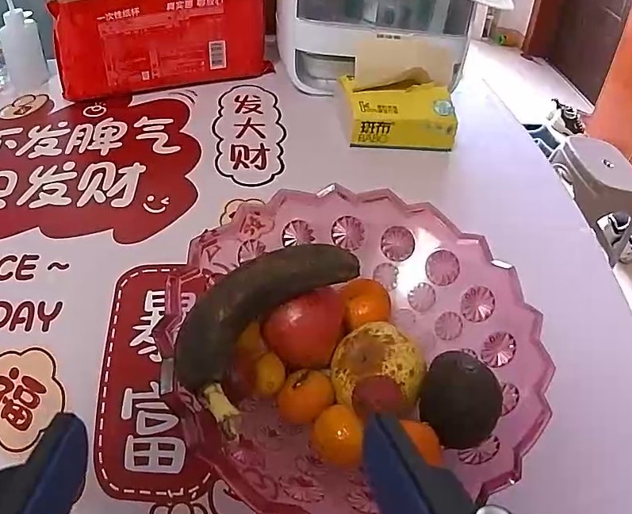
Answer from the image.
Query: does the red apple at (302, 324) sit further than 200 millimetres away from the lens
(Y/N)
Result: Y.
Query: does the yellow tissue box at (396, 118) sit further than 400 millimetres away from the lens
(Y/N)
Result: Y.
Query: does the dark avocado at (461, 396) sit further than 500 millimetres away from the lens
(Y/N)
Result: N.
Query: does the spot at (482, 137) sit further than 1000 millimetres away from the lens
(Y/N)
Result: N.
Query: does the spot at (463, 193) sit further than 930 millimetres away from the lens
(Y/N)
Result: N.
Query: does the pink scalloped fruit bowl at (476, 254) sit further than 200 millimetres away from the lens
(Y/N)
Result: Y.
